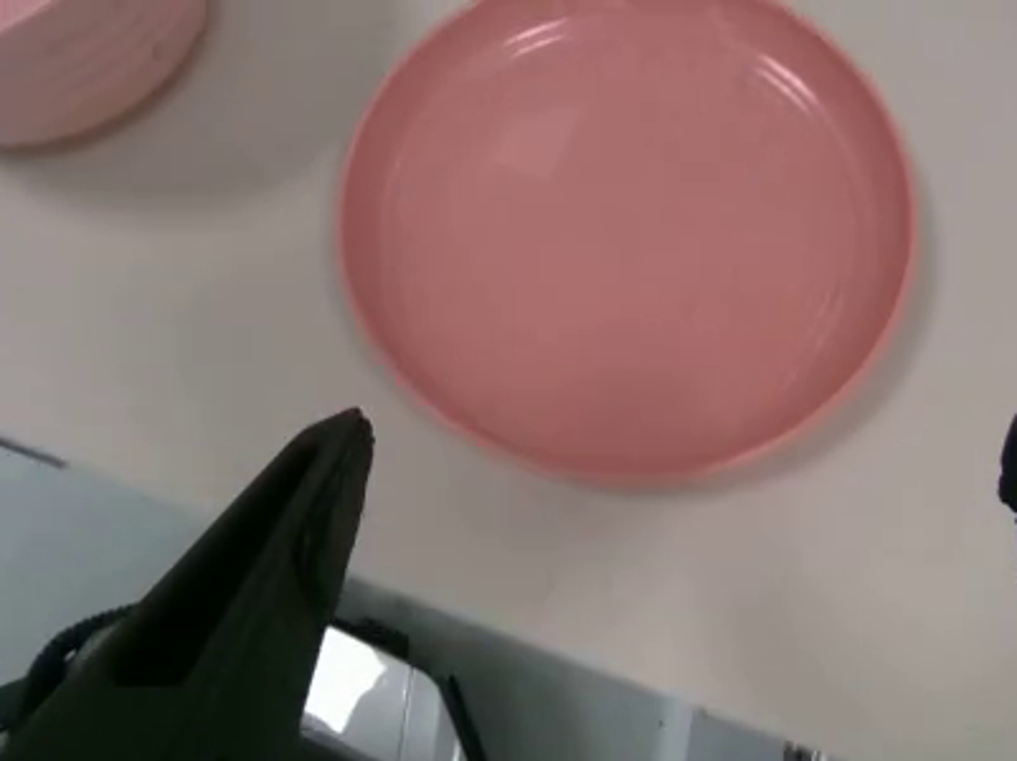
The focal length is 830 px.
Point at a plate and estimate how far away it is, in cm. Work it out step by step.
Position in the image: (627, 242)
Edge pixels: (341, 242), (914, 242)
Size in pixels = 914 - 341 = 573 px
Physical size ~ 16.6 cm
Depth = focal length * physical size / size in pixels = 830 * 16.6 / 573 = 24.0 cm
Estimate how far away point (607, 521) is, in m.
0.233
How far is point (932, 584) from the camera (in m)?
0.227
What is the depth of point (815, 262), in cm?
24.6
